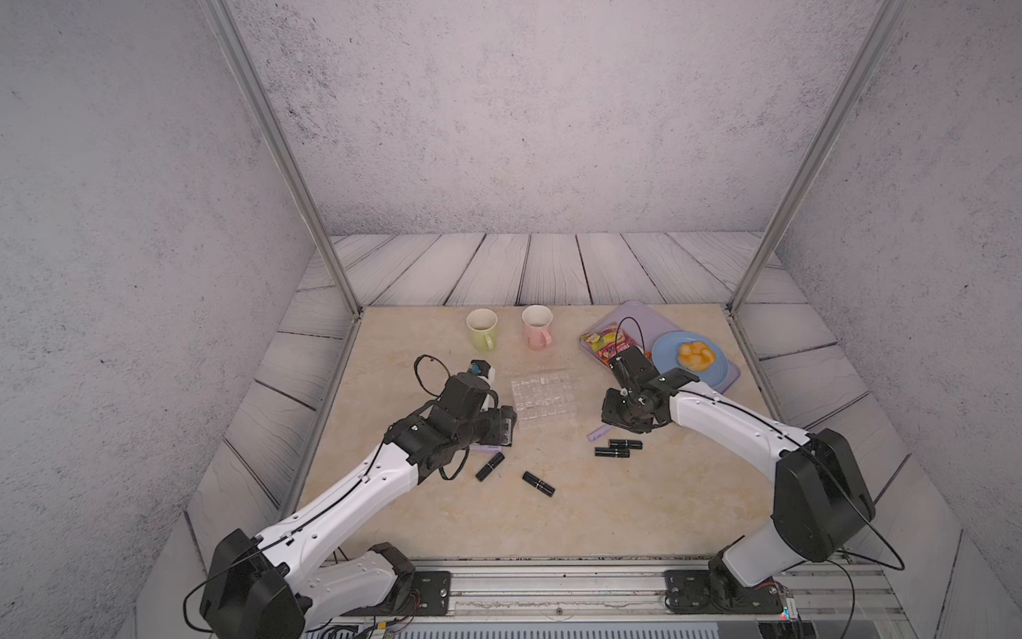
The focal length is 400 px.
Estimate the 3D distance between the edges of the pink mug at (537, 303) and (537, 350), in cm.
12.4
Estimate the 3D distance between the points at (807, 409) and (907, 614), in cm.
40.2
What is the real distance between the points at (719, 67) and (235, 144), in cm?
95.3
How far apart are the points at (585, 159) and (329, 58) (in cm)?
55.6
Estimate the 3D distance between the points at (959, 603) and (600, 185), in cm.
99.5
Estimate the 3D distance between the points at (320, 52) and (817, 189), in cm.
109.6
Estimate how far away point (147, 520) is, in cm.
58.2
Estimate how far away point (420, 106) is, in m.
0.85
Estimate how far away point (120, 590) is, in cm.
54.5
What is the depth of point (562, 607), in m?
0.74
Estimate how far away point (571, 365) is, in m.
1.10
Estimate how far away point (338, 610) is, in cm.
53.8
